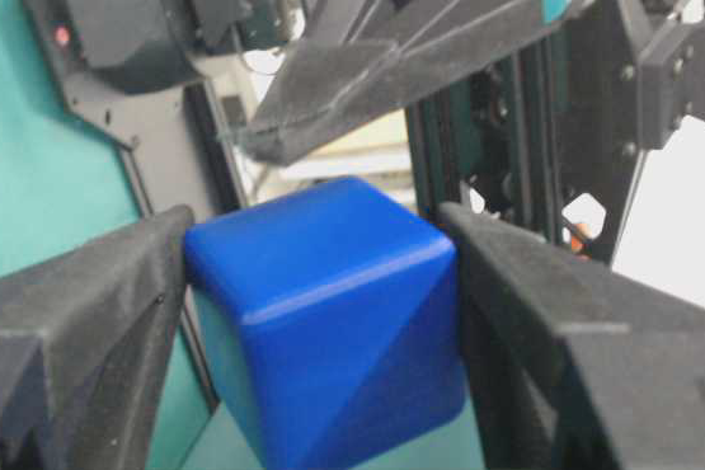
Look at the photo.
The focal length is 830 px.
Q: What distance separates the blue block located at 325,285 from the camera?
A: About 11.8 centimetres from the camera.
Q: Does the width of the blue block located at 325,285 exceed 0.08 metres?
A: No
